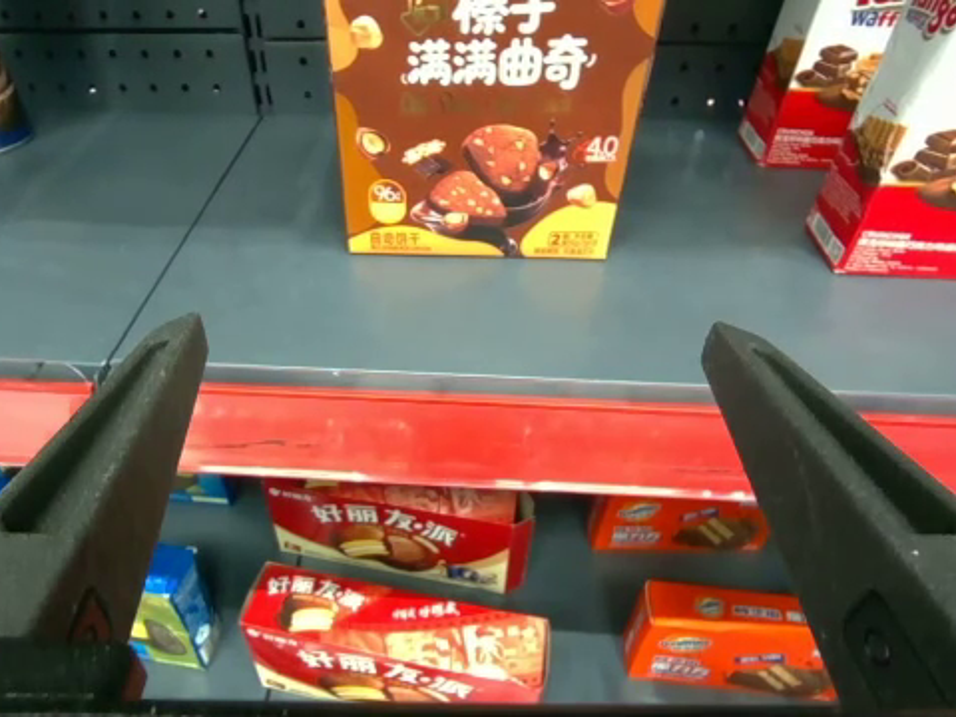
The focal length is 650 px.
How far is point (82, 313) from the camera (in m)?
0.316
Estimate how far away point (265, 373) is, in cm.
28.5
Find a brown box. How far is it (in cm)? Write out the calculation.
Location: (488, 88)
Endpoints: (339, 129), (634, 129)
Apparent span = 634 - 339 = 295 px
Actual span ≈ 13.5 cm
Depth = focal length × actual span / apparent span = 650 × 13.5 / 295 = 29.7 cm
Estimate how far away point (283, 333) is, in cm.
30.2
